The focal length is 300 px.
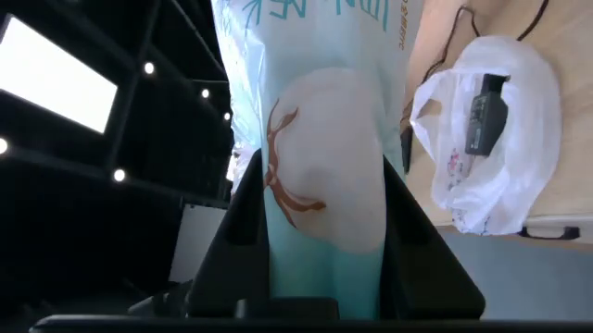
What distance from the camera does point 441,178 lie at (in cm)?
59.6

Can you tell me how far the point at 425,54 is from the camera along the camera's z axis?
2.906ft

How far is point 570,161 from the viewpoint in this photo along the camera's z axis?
305 mm

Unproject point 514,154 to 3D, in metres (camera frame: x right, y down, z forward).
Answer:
(0.254, -0.012, 0.349)

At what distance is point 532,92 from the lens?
0.367 meters

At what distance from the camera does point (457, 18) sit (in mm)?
719

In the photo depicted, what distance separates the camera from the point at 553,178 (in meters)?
0.322

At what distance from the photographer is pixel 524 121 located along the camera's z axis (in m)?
0.356

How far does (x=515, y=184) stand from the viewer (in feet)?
1.143

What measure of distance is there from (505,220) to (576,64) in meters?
0.186

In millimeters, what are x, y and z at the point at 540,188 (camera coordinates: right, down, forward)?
(276, 28, 338)

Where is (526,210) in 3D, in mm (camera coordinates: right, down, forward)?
(271, 55, 353)

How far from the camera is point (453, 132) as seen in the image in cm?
57.7
